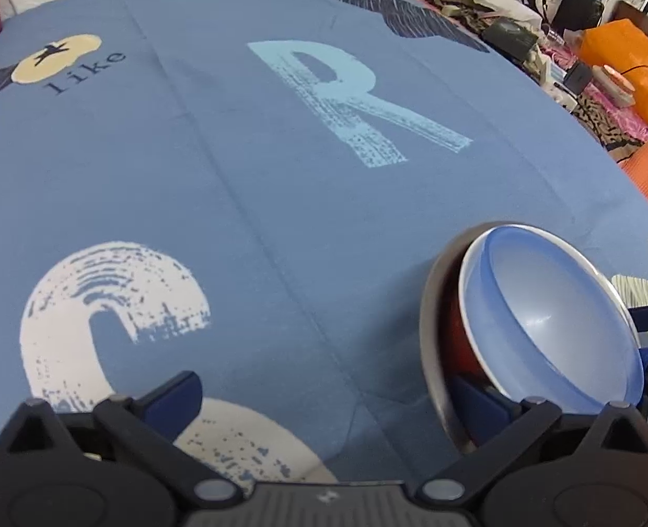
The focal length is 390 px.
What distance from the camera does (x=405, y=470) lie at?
6.07 inches

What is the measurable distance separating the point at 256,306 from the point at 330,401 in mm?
58

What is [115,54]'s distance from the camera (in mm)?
302

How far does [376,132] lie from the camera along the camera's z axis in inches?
11.12

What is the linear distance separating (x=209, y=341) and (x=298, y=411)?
2.03 inches

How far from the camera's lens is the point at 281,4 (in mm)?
420

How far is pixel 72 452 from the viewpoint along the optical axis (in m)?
0.06

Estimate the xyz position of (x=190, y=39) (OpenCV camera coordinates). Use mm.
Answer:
(-135, -227, 330)

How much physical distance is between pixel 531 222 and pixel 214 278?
0.23 m

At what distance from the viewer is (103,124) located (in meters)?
0.24

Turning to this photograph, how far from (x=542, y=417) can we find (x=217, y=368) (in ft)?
0.44

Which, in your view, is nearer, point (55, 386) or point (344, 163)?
point (55, 386)

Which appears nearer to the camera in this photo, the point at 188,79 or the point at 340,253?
the point at 340,253

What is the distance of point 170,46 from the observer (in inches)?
12.52

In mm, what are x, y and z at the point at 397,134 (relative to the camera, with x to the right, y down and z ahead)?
(57, -100, 287)

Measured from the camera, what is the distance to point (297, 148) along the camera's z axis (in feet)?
0.84

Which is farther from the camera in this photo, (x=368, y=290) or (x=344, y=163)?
(x=344, y=163)
